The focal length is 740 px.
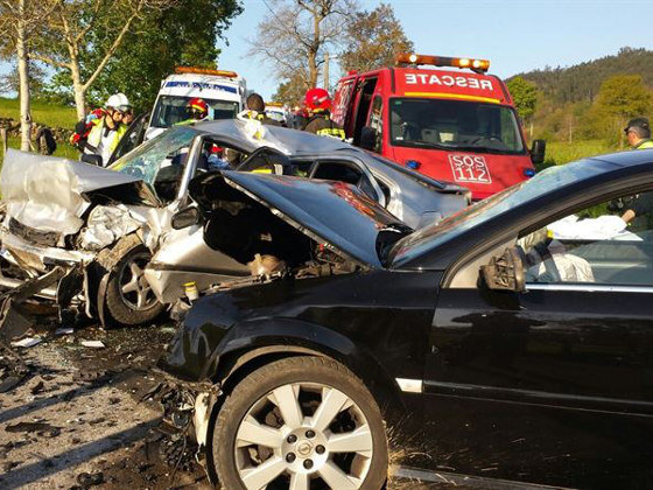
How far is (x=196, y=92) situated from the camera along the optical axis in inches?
606

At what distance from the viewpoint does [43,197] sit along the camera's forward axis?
658cm

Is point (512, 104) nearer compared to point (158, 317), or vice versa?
point (158, 317)

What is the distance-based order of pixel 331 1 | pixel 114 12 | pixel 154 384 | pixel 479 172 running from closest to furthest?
pixel 154 384 → pixel 479 172 → pixel 114 12 → pixel 331 1

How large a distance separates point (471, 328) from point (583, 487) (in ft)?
2.39

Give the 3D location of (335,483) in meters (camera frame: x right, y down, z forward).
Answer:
(0.04, 0.99, 3.08)

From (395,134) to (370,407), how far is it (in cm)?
676

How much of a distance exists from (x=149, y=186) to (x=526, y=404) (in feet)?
14.8

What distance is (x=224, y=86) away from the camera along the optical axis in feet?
52.2

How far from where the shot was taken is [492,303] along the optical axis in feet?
9.47

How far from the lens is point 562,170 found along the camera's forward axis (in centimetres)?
345

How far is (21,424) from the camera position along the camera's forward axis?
168 inches

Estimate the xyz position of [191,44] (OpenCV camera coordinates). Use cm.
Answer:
(-547, -812, 2994)

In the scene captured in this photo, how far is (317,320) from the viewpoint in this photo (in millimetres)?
3084

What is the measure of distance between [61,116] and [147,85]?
25.4 metres

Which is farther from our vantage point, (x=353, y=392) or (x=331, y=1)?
(x=331, y=1)

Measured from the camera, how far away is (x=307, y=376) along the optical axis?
309 centimetres

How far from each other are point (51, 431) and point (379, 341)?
2.25 meters

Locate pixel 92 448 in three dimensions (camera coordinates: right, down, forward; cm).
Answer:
(-126, 109, 396)

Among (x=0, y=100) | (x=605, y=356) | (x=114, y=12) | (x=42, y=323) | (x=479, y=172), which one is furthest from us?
(x=0, y=100)

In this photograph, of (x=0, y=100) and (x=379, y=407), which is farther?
(x=0, y=100)

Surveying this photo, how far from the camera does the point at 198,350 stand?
11.0 feet

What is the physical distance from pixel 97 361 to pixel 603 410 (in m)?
3.89
